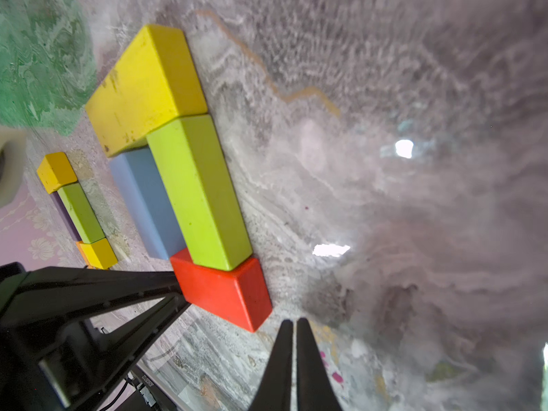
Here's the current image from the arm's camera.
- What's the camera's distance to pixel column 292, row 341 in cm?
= 8.6
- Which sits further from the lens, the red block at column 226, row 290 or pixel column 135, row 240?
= pixel column 135, row 240
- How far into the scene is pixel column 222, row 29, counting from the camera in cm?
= 7.8
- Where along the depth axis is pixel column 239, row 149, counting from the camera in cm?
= 9.2
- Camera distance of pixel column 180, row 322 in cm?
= 22.2
